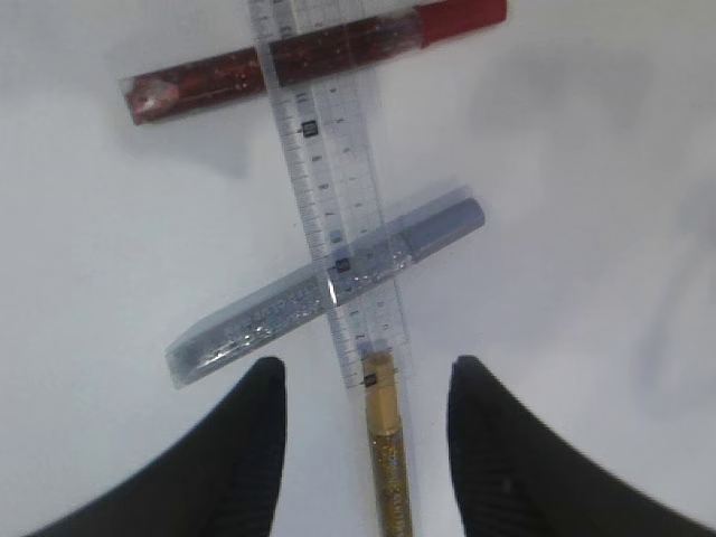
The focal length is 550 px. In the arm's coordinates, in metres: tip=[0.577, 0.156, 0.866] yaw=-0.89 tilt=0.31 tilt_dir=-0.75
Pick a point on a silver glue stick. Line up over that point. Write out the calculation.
Silver glue stick: at (324, 291)
Spot straight below the gripper: (288, 257)
Gap right in the image ≈ 0.013 m
Gap up in the image ≈ -0.011 m
Image right, in the arm's axes = (cos(yaw), sin(yaw)) = (cos(-0.89), sin(-0.89)) = (0.629, -0.777)
Image up, in the arm's axes = (-sin(yaw), cos(yaw)) = (0.777, 0.629)
Move = gap right × image right + gap up × image up = 0.013 × (0.629, -0.777) + (-0.011) × (0.777, 0.629) = (0.000, -0.017) m
Target = tip + move = (0.577, 0.156) + (0.000, -0.017) = (0.577, 0.139) m
Length of the move = √(0.000² + (-0.017)²) = 0.017 m
Already lined up (within 0.02 m)? 0.017 < 0.02, so yes
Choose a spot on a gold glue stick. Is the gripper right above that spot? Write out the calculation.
Gold glue stick: at (386, 449)
Spot straight below the gripper: (288, 257)
Gap right in the image ≈ 0.037 m
Gap up in the image ≈ -0.085 m
Image right, in the arm's axes = (cos(yaw), sin(yaw)) = (cos(-0.89), sin(-0.89)) = (0.629, -0.777)
Image up, in the arm's axes = (-sin(yaw), cos(yaw)) = (0.777, 0.629)
Move = gap right × image right + gap up × image up = 0.037 × (0.629, -0.777) + (-0.085) × (0.777, 0.629) = (-0.043, -0.082) m
Target = tip + move = (0.577, 0.156) + (-0.043, -0.082) = (0.534, 0.074) m
Length of the move = √((-0.043)² + (-0.082)²) = 0.093 m
Lined up (within 0.02 m)? 0.093 ≥ 0.02, so no
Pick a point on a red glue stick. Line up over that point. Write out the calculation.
Red glue stick: at (313, 62)
Spot straight below the gripper: (288, 257)
Gap right in the image ≈ 0.010 m
Gap up in the image ≈ 0.069 m
Image right, in the arm's axes = (cos(yaw), sin(yaw)) = (cos(-0.89), sin(-0.89)) = (0.629, -0.777)
Image up, in the arm's axes = (-sin(yaw), cos(yaw)) = (0.777, 0.629)
Move = gap right × image right + gap up × image up = 0.010 × (0.629, -0.777) + 0.069 × (0.777, 0.629) = (0.060, 0.036) m
Target = tip + move = (0.577, 0.156) + (0.060, 0.036) = (0.637, 0.192) m
Length of the move = √(0.060² + 0.036²) = 0.070 m
Already lined up (within 0.02 m)? 0.070 ≥ 0.02, so no
